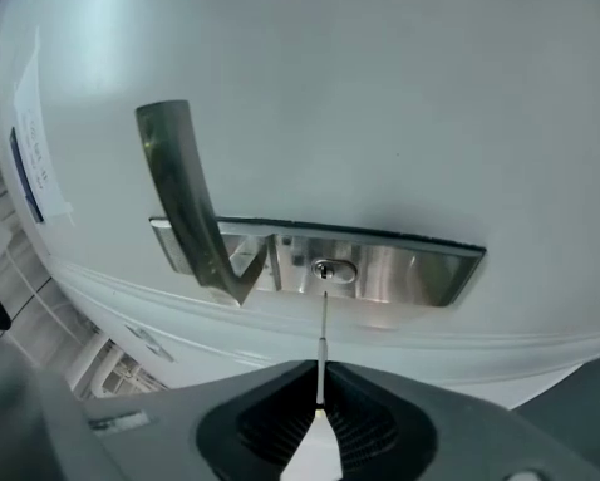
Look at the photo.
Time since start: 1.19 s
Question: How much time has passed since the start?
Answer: 1.19 seconds

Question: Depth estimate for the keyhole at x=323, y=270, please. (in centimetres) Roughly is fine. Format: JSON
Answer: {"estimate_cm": 15}

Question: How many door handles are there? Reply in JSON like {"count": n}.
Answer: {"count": 1}

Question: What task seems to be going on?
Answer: The gripper seems to be bringing a key to a door's lock to insert it.

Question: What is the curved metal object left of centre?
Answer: It is a door handle.

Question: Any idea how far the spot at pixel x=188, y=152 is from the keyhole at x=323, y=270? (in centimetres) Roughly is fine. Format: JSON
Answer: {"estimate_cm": 12}

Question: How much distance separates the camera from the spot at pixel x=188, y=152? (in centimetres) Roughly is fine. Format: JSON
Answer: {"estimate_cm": 8}

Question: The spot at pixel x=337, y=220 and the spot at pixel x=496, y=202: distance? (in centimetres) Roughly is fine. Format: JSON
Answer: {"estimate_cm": 11}

